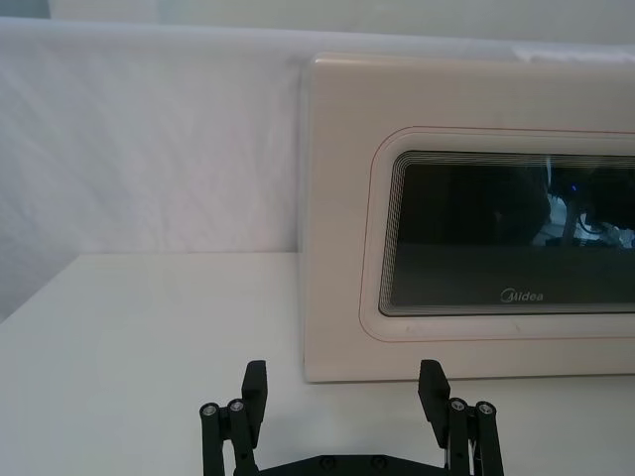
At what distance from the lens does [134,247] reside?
553mm

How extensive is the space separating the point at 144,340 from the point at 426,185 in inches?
12.21

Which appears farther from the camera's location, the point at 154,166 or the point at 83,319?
the point at 154,166

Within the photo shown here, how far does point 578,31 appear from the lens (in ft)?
2.040

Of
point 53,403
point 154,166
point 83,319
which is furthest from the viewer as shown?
point 154,166

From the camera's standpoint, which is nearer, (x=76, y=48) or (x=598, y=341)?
(x=598, y=341)

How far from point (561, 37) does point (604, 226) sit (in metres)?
0.491

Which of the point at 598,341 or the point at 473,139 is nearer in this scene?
the point at 473,139

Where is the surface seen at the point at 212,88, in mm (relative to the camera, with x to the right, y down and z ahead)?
(-134, -185, 484)

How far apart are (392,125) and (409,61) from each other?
37 mm

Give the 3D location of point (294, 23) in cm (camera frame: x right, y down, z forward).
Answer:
(-3.8, -30.3, 55.1)

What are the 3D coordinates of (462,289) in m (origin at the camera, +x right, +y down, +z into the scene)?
(0.107, 0.039, 0.296)

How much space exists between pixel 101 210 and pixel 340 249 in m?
0.406

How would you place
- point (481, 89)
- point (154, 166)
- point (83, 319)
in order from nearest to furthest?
point (481, 89)
point (83, 319)
point (154, 166)

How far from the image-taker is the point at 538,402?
0.319 meters

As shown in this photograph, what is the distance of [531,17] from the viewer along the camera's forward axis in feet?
1.971

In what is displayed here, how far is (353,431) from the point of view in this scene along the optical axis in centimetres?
30.4

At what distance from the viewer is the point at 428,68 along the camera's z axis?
8.89 inches

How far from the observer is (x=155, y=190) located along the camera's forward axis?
0.527m

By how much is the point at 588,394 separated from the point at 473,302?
0.140 meters

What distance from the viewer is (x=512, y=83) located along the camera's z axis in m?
0.231

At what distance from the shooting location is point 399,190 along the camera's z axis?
0.257 m

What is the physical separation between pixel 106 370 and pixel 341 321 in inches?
8.81
